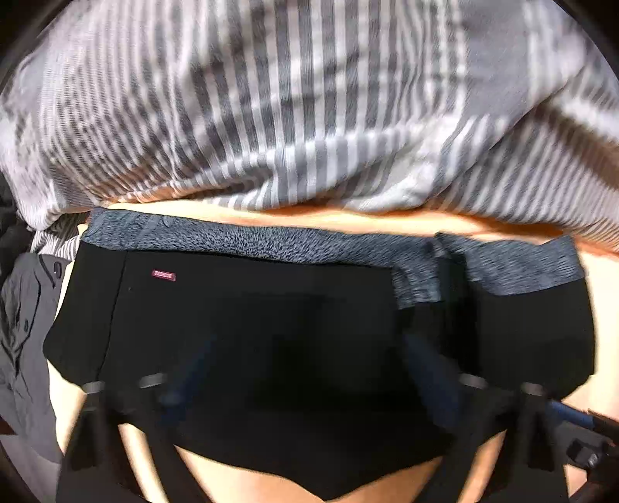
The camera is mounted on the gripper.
[request] Straight-line distance, the black pants near (x=270, y=348) to the point at (x=276, y=323) (mm)? Answer in a sentence.
[reply] The distance separating the black pants near (x=270, y=348) and the point at (x=276, y=323) is roughly 20 mm.
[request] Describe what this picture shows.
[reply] A black garment with a heathered grey band lies on a pale orange surface, with a grey and white striped cloth above it, a dark grey cloth at the left and dark gripper fingers at the bottom.
[request] Which one is more distant from the lens: the point at (x=146, y=134) or the point at (x=276, y=323)? Answer in a sentence.
[reply] Between the point at (x=146, y=134) and the point at (x=276, y=323), the more distant from the lens is the point at (x=276, y=323).
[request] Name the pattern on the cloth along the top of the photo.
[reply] Grey and white stripes
[request] Report the depth value at the black pants near (x=270, y=348). In mm, please. Answer in a sentence.
[reply] The camera's distance to the black pants near (x=270, y=348) comes out to 167 mm.
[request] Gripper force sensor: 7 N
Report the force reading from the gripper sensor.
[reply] The gripper force sensor reads 7 N.
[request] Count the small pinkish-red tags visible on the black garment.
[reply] One tag
[request] Which is further into the scene, the point at (x=419, y=216) or the point at (x=241, y=391)? Answer in a sentence.
[reply] When the point at (x=419, y=216) and the point at (x=241, y=391) are compared by camera distance, the farther is the point at (x=419, y=216).
